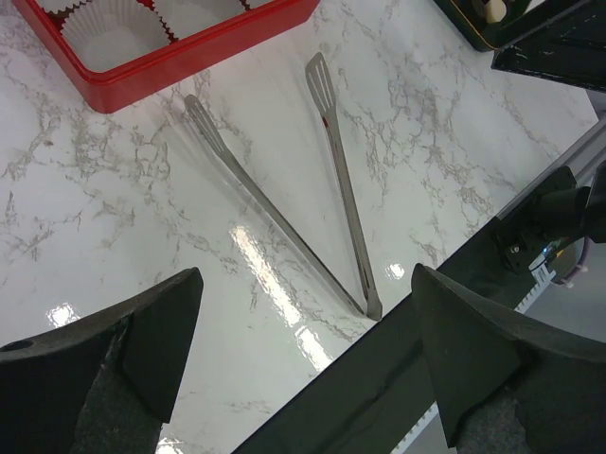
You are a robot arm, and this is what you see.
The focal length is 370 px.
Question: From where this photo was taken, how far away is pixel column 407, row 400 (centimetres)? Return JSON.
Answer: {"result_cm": 39.5}

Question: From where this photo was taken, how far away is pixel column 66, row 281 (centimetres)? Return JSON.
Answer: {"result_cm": 28.2}

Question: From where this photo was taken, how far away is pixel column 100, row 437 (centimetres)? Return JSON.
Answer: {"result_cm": 7.9}

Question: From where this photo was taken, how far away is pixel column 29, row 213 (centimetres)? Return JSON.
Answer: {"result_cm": 27.7}

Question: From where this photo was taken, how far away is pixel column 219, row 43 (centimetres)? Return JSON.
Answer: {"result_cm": 31.1}

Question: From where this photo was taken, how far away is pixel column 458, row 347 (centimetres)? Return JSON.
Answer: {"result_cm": 10.2}

